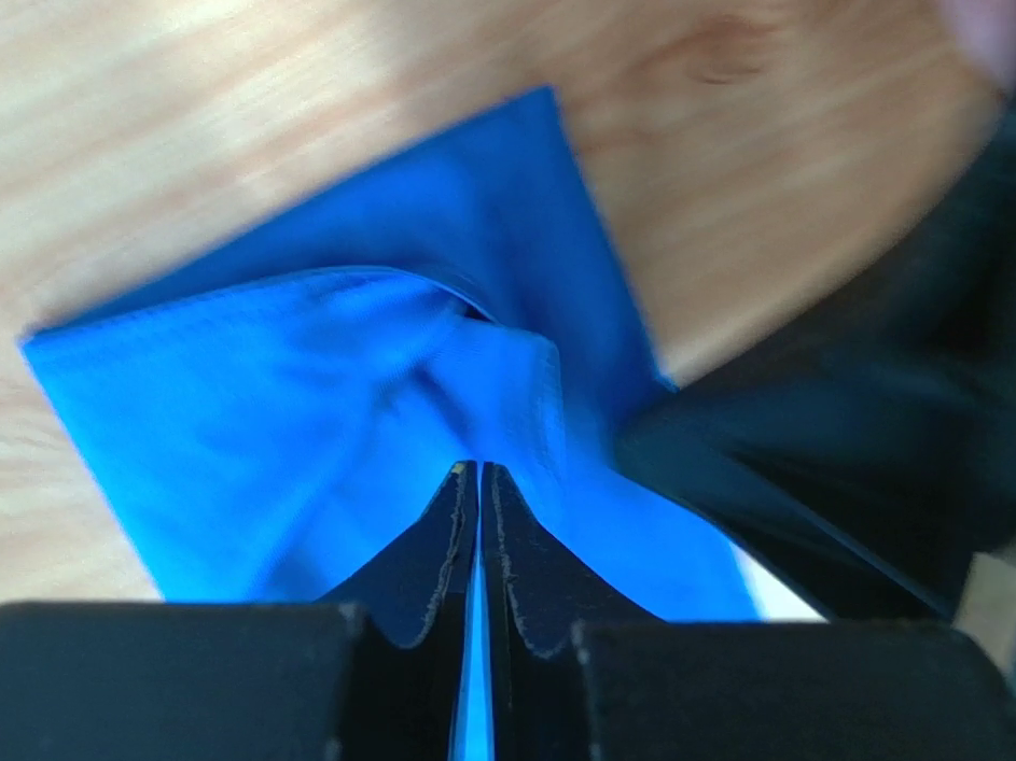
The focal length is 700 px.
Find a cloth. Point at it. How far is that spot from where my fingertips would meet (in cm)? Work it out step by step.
Where the fingertips would meet: pixel (479, 483), depth ≈ 14.9 cm
Cloth: pixel (399, 337), depth ≈ 16.9 cm
Forward = object depth - fingertip depth = 16.9 - 14.9 = 2.0 cm
Right of the fingertips ≈ -1.9 cm
Down from the fingertips ≈ -3.3 cm
Distance = √(forward² + right² + down²) = √(2.0² + (-1.9)² + (-3.3)²) = 4.3 cm
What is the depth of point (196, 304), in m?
0.162
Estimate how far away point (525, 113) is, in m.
0.168
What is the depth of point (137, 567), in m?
0.180
